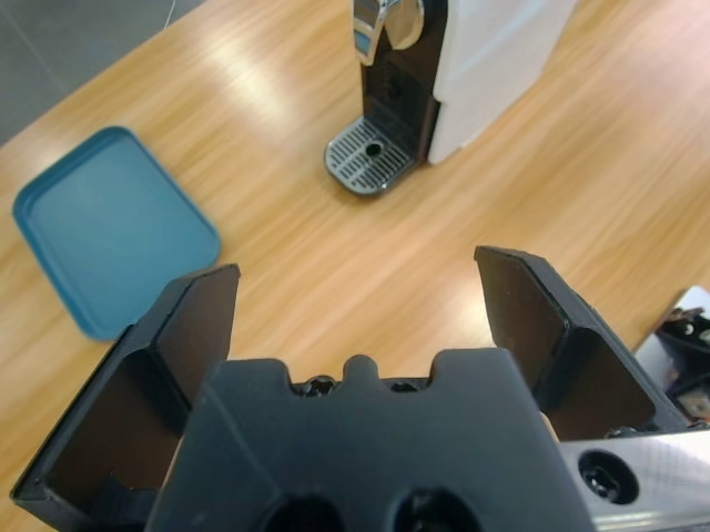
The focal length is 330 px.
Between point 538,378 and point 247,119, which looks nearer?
point 538,378

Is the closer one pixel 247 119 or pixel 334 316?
pixel 334 316

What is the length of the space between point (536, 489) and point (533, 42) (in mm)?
388

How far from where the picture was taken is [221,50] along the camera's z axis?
435mm

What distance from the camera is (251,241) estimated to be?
0.366 m

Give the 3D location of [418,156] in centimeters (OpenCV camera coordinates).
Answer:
(6.0, -13.9, 35.1)

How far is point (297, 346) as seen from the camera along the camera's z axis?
1.101ft

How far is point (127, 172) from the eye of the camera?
0.393m

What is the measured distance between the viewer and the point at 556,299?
0.268 feet

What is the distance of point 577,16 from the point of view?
427mm

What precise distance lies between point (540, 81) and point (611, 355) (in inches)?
18.05

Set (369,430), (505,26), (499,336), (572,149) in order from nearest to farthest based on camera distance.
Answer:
(369,430)
(499,336)
(505,26)
(572,149)

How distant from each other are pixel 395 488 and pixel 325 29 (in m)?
0.544

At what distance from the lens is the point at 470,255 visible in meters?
0.351

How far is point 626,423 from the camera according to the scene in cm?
6.6

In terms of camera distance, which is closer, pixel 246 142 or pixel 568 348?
pixel 568 348

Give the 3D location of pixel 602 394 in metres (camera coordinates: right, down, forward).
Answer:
(0.053, 0.023, 0.072)

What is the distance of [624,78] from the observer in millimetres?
399

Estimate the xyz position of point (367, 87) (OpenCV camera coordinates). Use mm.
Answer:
(6, -198, 324)

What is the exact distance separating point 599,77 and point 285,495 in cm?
55.2

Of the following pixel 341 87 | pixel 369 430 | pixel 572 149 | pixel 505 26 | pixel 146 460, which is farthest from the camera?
pixel 341 87

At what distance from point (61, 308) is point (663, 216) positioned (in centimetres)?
66.4

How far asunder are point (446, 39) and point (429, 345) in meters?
0.251
